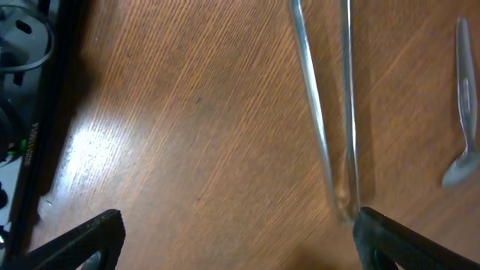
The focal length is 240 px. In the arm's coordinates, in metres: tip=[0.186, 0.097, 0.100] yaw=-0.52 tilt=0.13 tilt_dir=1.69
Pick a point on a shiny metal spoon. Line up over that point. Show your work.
Shiny metal spoon: pixel (466, 165)
Spot straight below the gripper: (251, 129)
Gap right in the picture ≈ 0.175 m
Gap up in the picture ≈ -0.024 m
Picture right, in the arm's axes = (cos(yaw), sin(yaw)) = (cos(-0.52), sin(-0.52)) = (0.868, -0.497)
Picture up, in the arm's axes = (-sin(yaw), cos(yaw)) = (0.497, 0.868)
Move = gap right * picture right + gap up * picture up = 0.175 * (0.868, -0.497) + (-0.024) * (0.497, 0.868) = (0.140, -0.108) m
Goal = tip + move = (0.186, 0.097) + (0.140, -0.108) = (0.326, -0.011) m
Length of the move = sqrt(0.140^2 + (-0.108)^2) = 0.177 m
Already lined up (within 0.02 m)? 0.177 >= 0.02, so no
